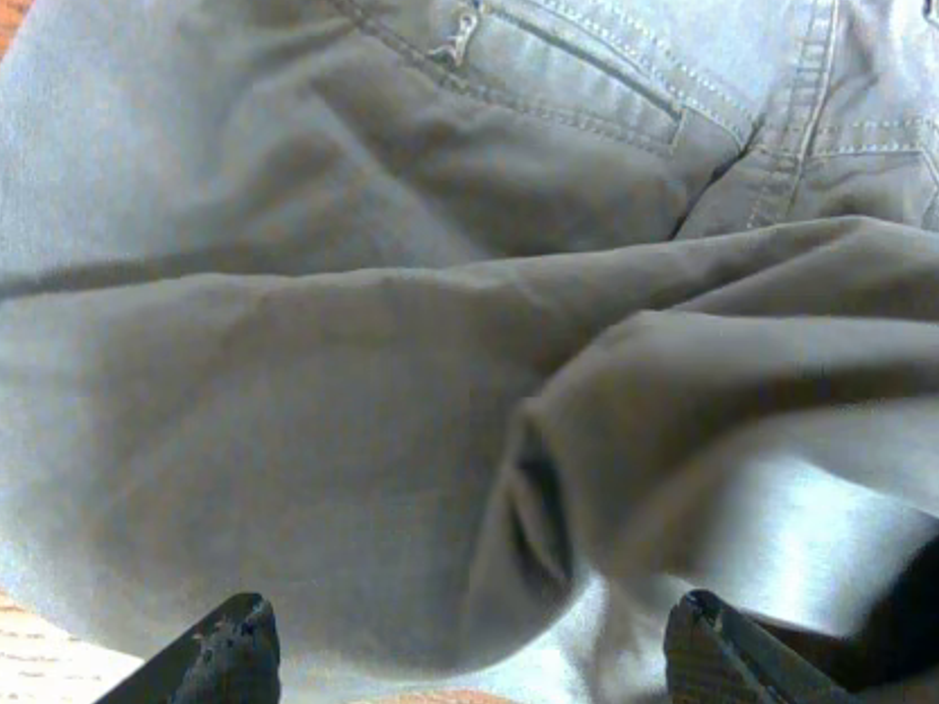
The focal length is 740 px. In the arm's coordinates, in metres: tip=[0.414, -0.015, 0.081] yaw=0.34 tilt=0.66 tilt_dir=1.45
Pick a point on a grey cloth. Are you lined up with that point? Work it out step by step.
Grey cloth: pixel (481, 301)
Going straight down, the gripper lands at: (358, 556)
Gap right in the image ≈ 0.030 m
Gap up in the image ≈ 0.063 m
Image right, in the arm's axes = (cos(yaw), sin(yaw)) = (cos(0.34), sin(0.34)) = (0.943, 0.333)
Image up, in the arm's axes = (-sin(yaw), cos(yaw)) = (-0.333, 0.943)
Move = gap right * image right + gap up * image up = 0.030 * (0.943, 0.333) + 0.063 * (-0.333, 0.943) = (0.007, 0.069) m
Target = tip + move = (0.414, -0.015) + (0.007, 0.069) = (0.421, 0.054) m
Length of the move = sqrt(0.007^2 + 0.069^2) = 0.069 m
Lined up (within 0.02 m)? 0.069 >= 0.02, so no
